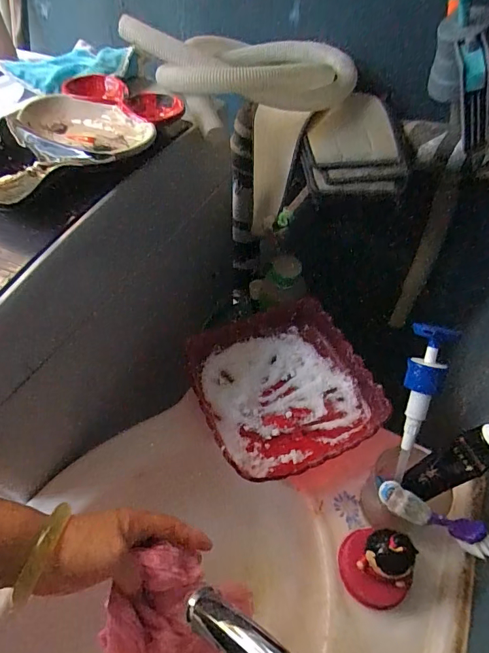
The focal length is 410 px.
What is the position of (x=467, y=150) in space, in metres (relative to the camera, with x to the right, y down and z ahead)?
(0.301, -0.238, 0.557)

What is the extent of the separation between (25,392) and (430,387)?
0.40 m

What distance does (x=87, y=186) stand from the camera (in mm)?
407

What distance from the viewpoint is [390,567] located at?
369mm

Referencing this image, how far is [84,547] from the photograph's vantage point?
0.32m

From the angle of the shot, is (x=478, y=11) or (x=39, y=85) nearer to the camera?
(x=478, y=11)

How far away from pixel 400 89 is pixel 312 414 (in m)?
0.46

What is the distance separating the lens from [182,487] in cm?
46.5

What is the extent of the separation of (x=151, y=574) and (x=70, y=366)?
216 millimetres

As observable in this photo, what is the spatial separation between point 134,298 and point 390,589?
0.40 meters

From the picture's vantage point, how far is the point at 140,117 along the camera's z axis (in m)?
0.49

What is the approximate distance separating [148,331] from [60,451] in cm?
16.7

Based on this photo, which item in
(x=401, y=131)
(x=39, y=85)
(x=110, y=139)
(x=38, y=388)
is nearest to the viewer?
(x=38, y=388)

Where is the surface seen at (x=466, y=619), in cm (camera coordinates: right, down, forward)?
(20.1, 26.6, 37.4)

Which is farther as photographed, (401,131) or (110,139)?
(401,131)

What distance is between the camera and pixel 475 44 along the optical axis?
471 mm

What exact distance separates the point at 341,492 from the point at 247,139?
0.56m

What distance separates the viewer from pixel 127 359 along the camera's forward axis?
480mm

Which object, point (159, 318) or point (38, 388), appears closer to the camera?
point (38, 388)

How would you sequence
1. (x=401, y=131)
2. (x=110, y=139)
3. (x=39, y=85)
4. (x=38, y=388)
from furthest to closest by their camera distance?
1. (x=401, y=131)
2. (x=39, y=85)
3. (x=110, y=139)
4. (x=38, y=388)

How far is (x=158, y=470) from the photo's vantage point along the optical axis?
47.5cm

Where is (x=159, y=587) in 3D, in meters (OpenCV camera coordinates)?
(-0.072, 0.221, 0.350)

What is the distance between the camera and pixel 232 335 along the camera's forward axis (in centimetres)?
56.8
